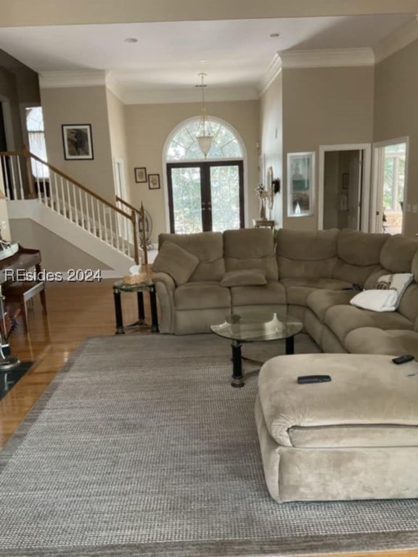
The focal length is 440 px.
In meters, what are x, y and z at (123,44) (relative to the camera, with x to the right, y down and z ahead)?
(-1.21, -3.28, 6.20)

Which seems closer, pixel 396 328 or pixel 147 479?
pixel 147 479

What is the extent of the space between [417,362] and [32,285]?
13.0ft

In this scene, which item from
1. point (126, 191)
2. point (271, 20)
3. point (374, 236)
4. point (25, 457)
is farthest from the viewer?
point (126, 191)

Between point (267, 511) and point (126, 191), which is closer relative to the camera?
point (267, 511)

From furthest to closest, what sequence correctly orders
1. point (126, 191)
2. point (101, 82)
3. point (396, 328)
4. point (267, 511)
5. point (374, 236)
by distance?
point (126, 191), point (101, 82), point (374, 236), point (396, 328), point (267, 511)

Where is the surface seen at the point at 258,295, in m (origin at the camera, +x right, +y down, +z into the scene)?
(0.49, 0.17, 4.34)

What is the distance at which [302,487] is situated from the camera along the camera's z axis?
79.3 inches

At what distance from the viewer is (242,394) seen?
10.3 ft

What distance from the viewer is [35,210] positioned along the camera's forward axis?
285 inches

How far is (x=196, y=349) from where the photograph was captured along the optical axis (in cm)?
398

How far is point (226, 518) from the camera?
1.99 metres

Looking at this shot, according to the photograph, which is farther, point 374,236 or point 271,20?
point 271,20

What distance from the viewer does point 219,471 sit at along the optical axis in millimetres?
2320

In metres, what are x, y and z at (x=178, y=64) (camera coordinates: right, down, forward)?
(-0.52, -3.64, 7.49)

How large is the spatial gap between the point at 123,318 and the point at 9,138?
549 cm

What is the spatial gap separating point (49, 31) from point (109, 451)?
522cm

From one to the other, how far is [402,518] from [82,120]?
305 inches

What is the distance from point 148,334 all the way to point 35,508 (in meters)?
2.40

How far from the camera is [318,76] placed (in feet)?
23.0

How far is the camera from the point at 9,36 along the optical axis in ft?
18.6

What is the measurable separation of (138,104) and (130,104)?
177mm

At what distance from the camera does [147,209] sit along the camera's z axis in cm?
1034
